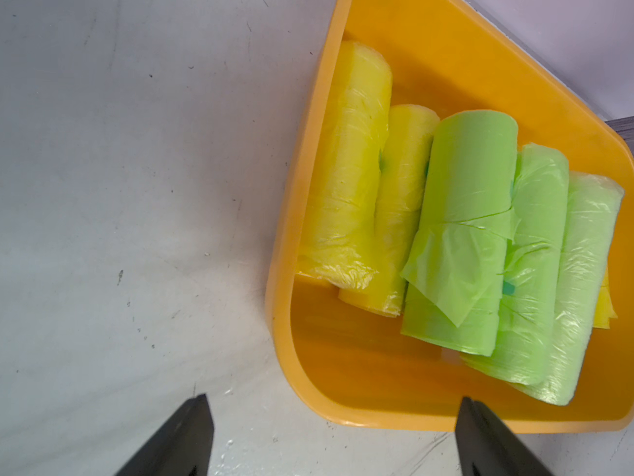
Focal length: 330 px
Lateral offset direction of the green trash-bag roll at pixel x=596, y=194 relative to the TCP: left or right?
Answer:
right
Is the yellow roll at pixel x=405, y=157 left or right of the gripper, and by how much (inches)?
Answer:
right 1.4 in
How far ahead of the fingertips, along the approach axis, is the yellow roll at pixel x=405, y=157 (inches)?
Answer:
~5.8 in
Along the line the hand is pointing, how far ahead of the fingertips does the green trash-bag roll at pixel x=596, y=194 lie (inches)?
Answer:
~5.5 in
